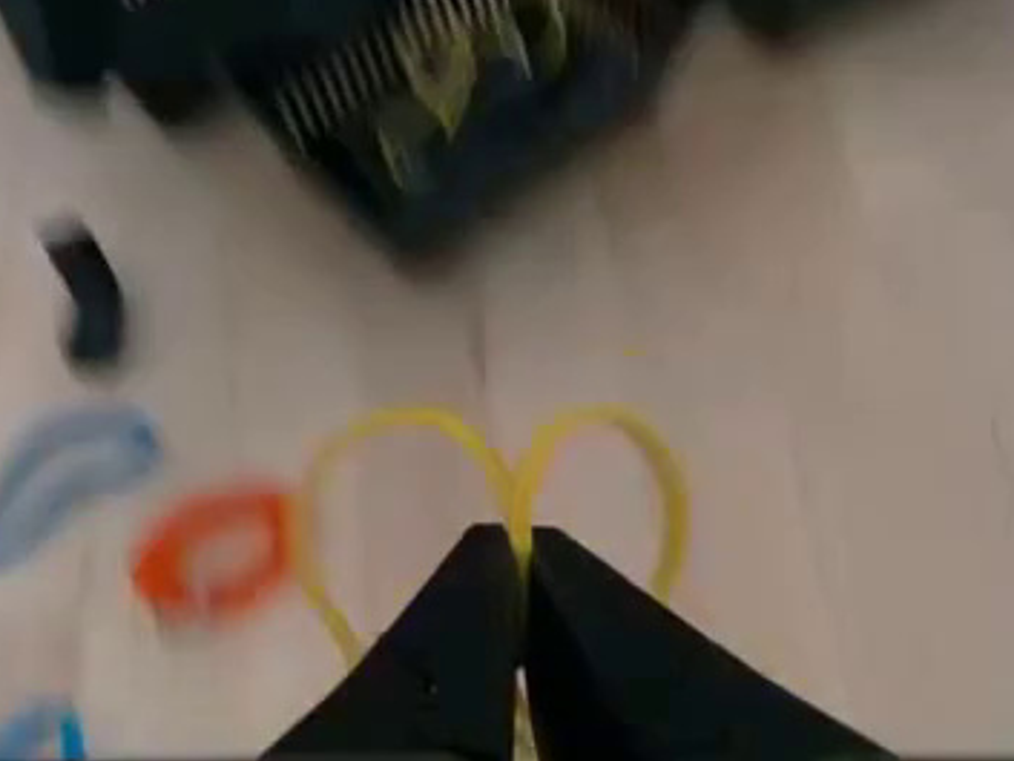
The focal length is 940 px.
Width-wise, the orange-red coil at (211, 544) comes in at 51 mm.
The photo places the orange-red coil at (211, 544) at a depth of 313 mm.
